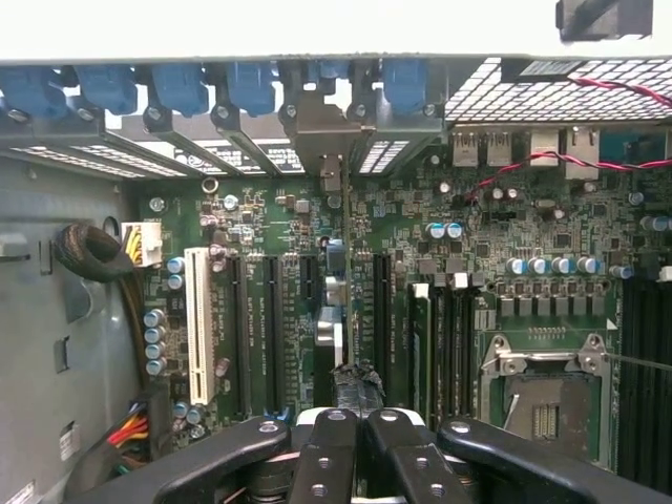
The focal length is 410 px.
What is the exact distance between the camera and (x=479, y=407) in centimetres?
23.8

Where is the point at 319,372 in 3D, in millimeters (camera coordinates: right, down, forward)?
(-6, 47, 169)

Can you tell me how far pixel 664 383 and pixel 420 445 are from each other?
0.752 feet

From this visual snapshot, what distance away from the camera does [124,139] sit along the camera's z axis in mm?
135

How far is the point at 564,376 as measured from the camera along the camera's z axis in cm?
23.7

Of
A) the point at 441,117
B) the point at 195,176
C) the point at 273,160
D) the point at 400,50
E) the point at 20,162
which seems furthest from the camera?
the point at 195,176

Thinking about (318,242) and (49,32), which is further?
(318,242)

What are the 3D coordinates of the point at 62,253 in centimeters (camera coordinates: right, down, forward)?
(-11.3, -0.1, 16.9)

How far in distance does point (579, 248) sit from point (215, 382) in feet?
0.726

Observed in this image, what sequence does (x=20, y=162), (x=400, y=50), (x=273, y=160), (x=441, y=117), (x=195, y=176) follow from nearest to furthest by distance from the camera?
(x=400, y=50)
(x=441, y=117)
(x=20, y=162)
(x=273, y=160)
(x=195, y=176)

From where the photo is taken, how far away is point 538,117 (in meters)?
0.189

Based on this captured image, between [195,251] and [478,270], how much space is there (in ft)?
0.515

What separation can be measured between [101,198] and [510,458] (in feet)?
0.688

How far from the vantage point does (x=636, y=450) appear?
0.788 feet

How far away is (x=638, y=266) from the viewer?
0.233 meters

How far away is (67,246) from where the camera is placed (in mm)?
170

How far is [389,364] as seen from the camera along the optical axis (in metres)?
0.235

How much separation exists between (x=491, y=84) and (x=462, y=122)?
52mm

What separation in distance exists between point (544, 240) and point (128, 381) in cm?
24.7

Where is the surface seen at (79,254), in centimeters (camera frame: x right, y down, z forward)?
(-10.6, -0.1, 17.0)

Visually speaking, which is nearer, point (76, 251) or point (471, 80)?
point (471, 80)

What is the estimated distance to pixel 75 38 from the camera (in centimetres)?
8.1
